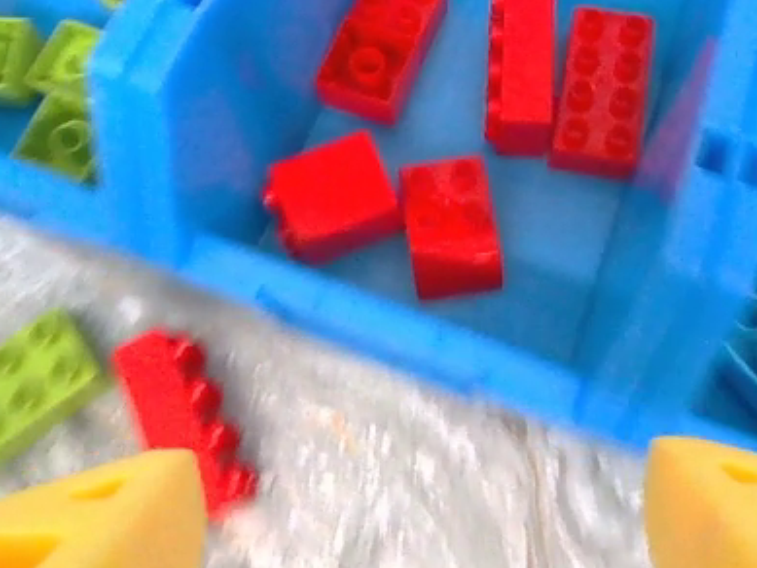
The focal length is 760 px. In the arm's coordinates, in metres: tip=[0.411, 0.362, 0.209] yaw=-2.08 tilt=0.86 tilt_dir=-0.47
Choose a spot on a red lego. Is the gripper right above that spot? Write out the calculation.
Red lego: pixel (368, 69)
Spot straight below the gripper: (452, 511)
Gap right in the image ≈ -0.026 m
Gap up in the image ≈ 0.161 m
Image right, in the arm's axes = (cos(yaw), sin(yaw)) = (cos(-2.08), sin(-2.08)) = (-0.487, -0.873)
Image up, in the arm's axes = (-sin(yaw), cos(yaw)) = (0.873, -0.487)
Move = gap right × image right + gap up × image up = -0.026 × (-0.487, -0.873) + 0.161 × (0.873, -0.487) = (0.153, -0.056) m
Target = tip + move = (0.411, 0.362) + (0.153, -0.056) = (0.564, 0.306) m
Length of the move = √(0.153² + (-0.056)²) = 0.163 m
Lined up (within 0.02 m)? 0.163 ≥ 0.02, so no
